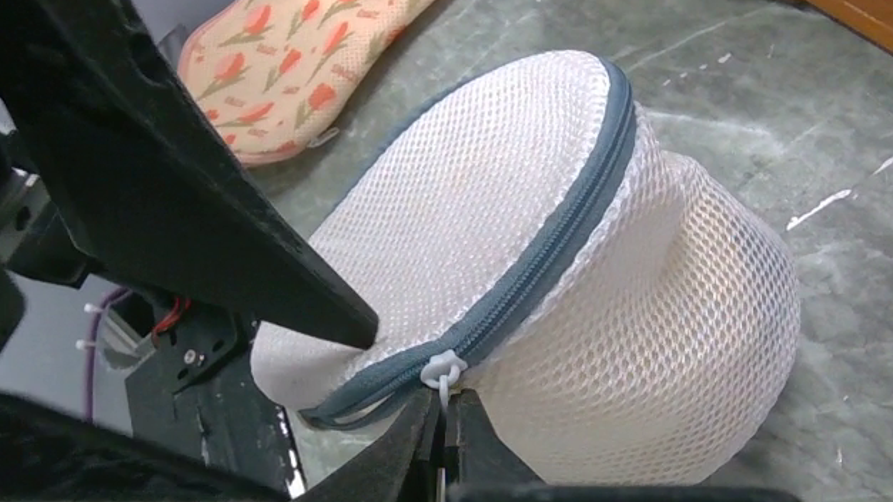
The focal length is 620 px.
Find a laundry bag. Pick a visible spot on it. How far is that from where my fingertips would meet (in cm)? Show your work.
Where the fingertips would meet: pixel (449, 401), depth ≈ 14.9 cm
Laundry bag: pixel (577, 283), depth ≈ 14.4 cm
Ahead = object depth - fingertip depth = 14.4 - 14.9 = -0.5 cm
Right of the fingertips ≈ 3.0 cm
Down from the fingertips ≈ -2.8 cm
Total distance = √(ahead² + right² + down²) = √((-0.5)² + 3.0² + (-2.8)²) = 4.1 cm
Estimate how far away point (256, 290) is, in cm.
14.8
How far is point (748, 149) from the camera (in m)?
0.304
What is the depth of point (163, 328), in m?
0.453
